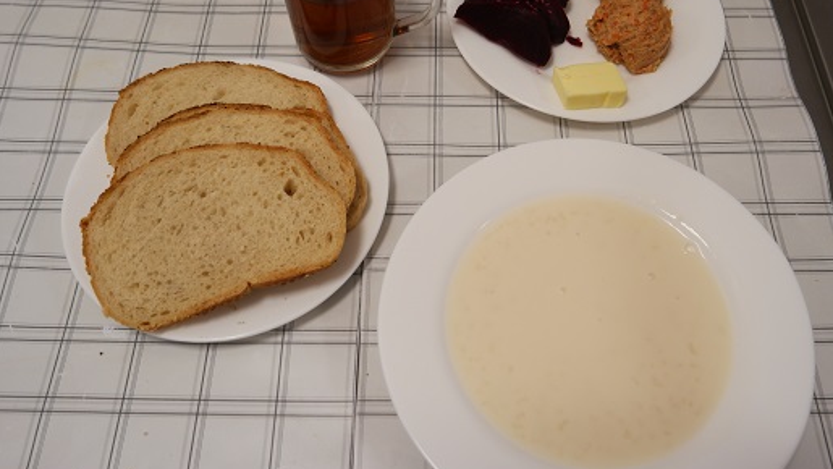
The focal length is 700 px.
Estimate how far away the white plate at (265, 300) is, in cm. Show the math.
Edge pixels: (63, 198), (389, 198)
True size ≈ 19.7 cm
Size in the image = 389 − 63 = 326 px
Distance = focal length × true size / size in the image = 700 × 19.7 / 326 = 42.3 cm
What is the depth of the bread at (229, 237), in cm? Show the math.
Edge pixels: (92, 289), (340, 195)
True size ≈ 14.8 cm
Size in the image = √((340 − 92)² + (289 − 195)²) = 265 px
Distance = focal length × true size / size in the image = 700 × 14.8 / 265 = 39.1 cm
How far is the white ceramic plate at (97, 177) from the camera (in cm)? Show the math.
Edge pixels: (63, 198), (389, 198)
True size ≈ 19.7 cm
Size in the image = 389 − 63 = 326 px
Distance = focal length × true size / size in the image = 700 × 19.7 / 326 = 42.3 cm
